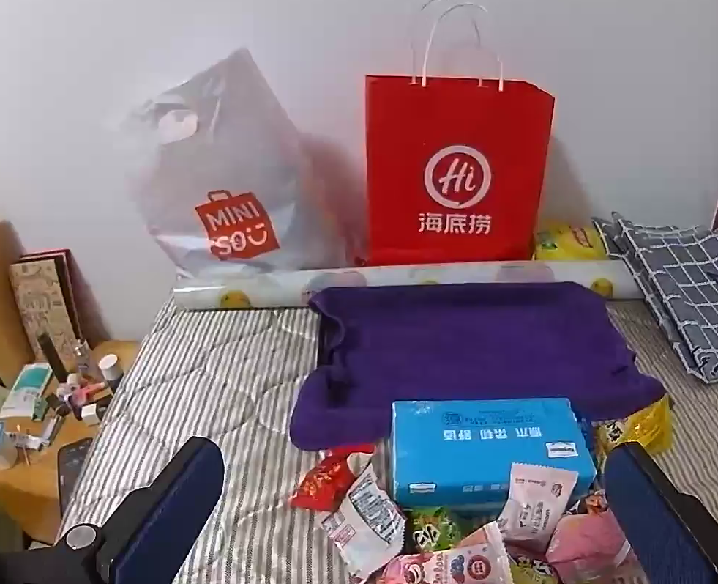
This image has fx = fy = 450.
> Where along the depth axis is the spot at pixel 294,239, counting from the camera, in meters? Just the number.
0.560
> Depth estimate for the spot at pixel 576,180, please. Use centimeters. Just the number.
66.8
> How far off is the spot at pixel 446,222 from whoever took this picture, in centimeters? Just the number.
58.3
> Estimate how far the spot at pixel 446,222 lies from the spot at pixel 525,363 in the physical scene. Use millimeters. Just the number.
217
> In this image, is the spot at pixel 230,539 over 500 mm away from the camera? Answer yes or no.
no
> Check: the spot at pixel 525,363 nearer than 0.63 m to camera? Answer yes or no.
yes
